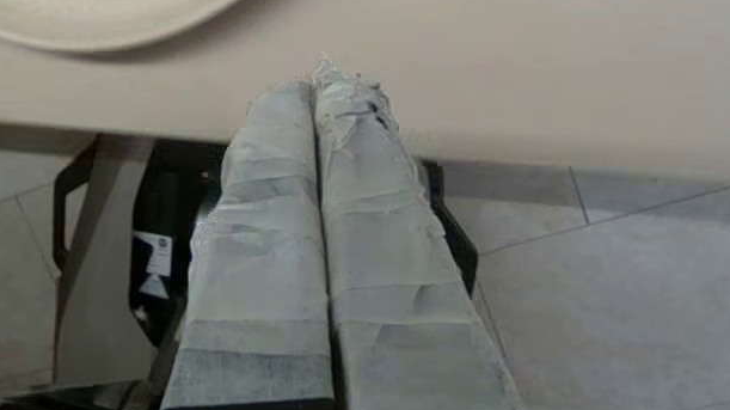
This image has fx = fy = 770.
Query: Which is nearer in depth, the point at 571,90 or the point at 715,320?
Result: The point at 571,90
Query: What distance separates the point at 694,23 from the camera?
Result: 23.8 cm
Query: How far away does the point at 232,317 sit from the point where this was shot?
Result: 8.8 cm
Query: Distance of the point at 676,80 from the lens?
Result: 24.3 cm
